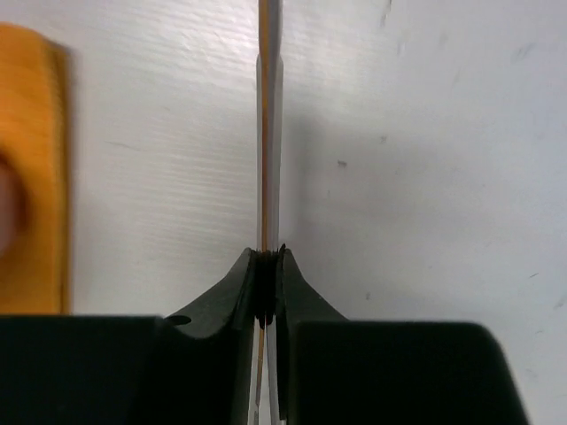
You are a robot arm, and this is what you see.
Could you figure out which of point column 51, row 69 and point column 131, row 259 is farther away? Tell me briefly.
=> Point column 131, row 259 is deeper.
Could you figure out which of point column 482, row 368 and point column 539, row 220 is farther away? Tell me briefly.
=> Point column 539, row 220 is deeper.
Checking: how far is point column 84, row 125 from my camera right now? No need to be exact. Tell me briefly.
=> 16 cm from the camera.
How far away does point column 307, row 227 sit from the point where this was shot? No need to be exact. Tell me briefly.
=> Its depth is about 17 cm.
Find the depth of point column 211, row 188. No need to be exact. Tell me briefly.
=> Looks like 17 cm.
